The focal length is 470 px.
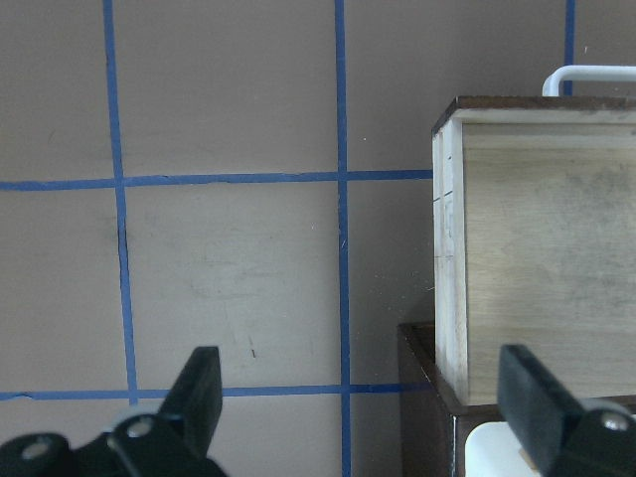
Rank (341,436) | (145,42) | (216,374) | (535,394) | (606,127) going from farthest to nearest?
(341,436) → (145,42) → (606,127) → (216,374) → (535,394)

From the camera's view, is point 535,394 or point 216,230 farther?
point 216,230

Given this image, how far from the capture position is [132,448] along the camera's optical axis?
9.1 cm

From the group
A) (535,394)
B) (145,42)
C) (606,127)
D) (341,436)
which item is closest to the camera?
(535,394)

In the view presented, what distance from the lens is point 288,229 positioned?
504 mm

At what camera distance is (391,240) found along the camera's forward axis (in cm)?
50.5

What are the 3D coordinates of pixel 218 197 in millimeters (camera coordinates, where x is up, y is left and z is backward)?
(43, 116, -500)

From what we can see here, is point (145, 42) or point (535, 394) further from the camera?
point (145, 42)

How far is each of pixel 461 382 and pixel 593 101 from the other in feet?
0.74

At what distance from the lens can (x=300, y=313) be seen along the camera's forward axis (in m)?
0.51

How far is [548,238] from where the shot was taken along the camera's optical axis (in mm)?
392

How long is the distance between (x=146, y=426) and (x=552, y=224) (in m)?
0.38

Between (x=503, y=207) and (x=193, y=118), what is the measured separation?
32.3cm

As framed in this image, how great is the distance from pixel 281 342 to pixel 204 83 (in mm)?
290

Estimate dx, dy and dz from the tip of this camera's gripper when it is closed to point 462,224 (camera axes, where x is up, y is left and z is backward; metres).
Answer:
(0.049, -0.092, -0.194)

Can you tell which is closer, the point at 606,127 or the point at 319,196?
the point at 606,127

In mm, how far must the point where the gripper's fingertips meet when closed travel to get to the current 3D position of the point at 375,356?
372

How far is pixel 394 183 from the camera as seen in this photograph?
49.9 centimetres

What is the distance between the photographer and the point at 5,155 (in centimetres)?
49.4

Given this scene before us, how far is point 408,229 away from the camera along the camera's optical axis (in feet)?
1.65

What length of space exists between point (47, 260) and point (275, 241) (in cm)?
25.0

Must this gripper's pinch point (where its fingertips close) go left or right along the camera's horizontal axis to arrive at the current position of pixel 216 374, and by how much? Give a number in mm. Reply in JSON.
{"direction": "left", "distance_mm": 44}

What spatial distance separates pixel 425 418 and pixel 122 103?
0.43 metres

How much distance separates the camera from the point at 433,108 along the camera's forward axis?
49.3 centimetres

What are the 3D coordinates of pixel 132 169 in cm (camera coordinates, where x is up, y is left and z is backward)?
(7.3, 20.7, -49.6)

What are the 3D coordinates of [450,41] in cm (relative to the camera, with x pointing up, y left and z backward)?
(20.5, -13.0, -48.6)

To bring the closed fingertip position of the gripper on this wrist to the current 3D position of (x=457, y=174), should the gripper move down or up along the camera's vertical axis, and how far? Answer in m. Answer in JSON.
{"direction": "up", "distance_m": 0.086}
